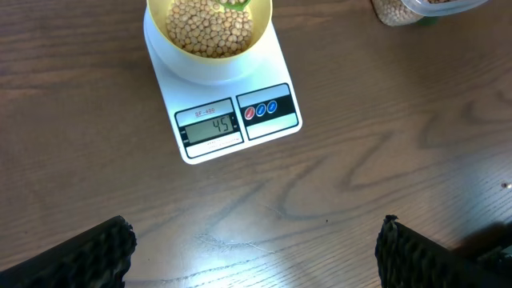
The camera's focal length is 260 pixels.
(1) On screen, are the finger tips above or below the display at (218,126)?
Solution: Below.
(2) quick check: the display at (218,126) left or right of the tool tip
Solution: Left.
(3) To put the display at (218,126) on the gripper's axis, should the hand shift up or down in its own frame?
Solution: Down.
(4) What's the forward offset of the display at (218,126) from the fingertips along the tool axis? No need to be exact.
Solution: Approximately 0.21 metres.
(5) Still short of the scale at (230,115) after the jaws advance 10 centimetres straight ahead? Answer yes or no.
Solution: Yes.
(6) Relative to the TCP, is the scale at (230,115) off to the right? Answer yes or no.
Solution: No.
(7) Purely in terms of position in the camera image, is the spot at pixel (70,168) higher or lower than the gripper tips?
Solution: Higher.
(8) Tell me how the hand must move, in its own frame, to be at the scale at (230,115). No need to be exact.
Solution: Left by 0.03 metres; down by 0.03 metres; forward by 0.22 metres.
